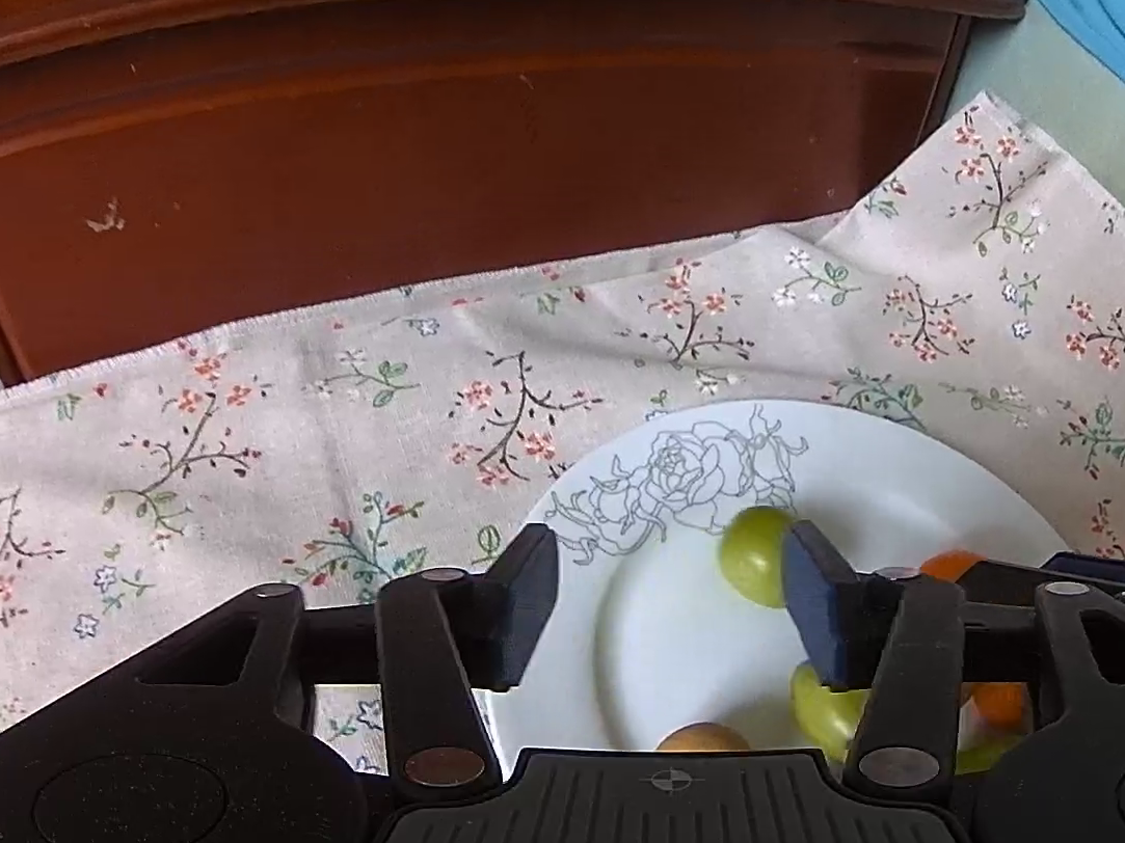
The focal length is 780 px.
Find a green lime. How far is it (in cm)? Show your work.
Pixel: (756, 554)
Endpoints: (747, 599), (759, 507)
Span in pixels = sqrt((759 - 747)^2 + (599 - 507)^2) = 93 px
True span: about 2.8 cm
Depth = focal length * true span / span in pixels = 780 * 2.8 / 93 = 23.5 cm
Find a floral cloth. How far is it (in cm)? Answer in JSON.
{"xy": [152, 467], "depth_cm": 22.8}
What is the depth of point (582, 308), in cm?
32.9
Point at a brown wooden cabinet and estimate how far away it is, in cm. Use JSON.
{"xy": [424, 104], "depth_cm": 25.3}
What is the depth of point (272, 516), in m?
0.23
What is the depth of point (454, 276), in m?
0.31
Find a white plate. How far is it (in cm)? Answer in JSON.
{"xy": [900, 467], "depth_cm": 28.0}
